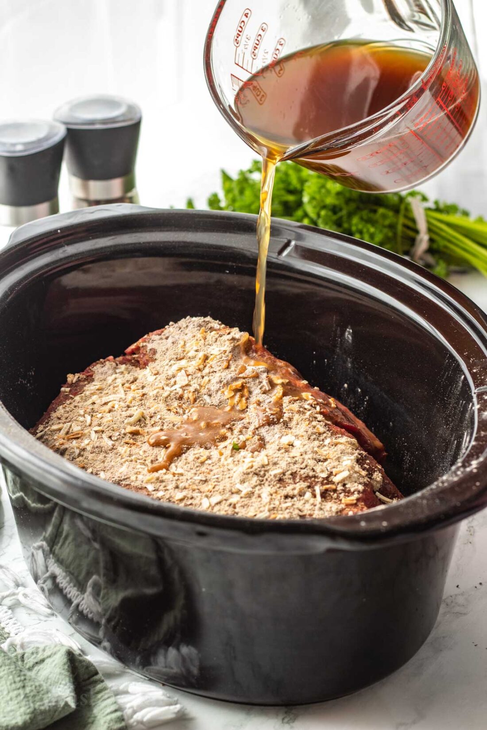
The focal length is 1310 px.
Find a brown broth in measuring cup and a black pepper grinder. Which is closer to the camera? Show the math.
Brown broth in measuring cup: at (344, 104), depth ≈ 68.0 cm
Black pepper grinder: at (101, 148), depth ≈ 90.0 cm
Comparison: 68.0 < 90.0
Closer to the camera: brown broth in measuring cup
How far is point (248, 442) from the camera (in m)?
0.644
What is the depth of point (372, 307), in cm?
69.9
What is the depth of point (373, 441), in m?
0.699
